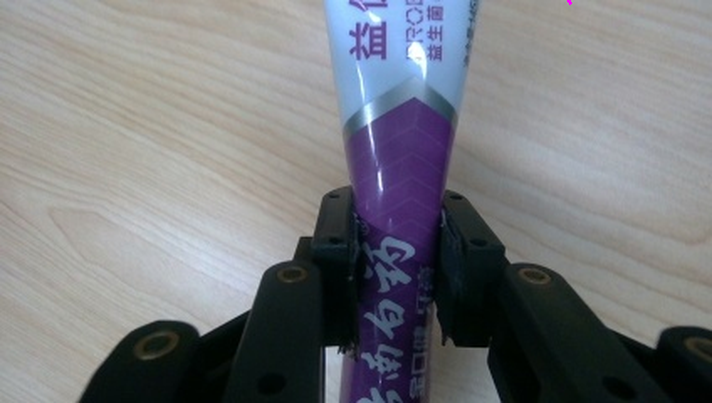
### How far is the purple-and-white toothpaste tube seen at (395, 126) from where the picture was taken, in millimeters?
About 78 millimeters

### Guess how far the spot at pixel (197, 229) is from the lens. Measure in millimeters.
About 175 millimeters

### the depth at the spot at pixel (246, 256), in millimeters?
About 172 millimeters

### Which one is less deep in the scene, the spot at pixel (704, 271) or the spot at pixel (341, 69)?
The spot at pixel (341, 69)

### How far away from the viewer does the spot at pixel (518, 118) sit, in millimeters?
About 164 millimeters

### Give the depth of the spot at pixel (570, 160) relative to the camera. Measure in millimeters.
About 160 millimeters

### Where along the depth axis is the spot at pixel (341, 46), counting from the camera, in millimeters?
About 77 millimeters

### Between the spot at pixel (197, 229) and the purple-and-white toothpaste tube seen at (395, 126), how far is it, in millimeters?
About 132 millimeters

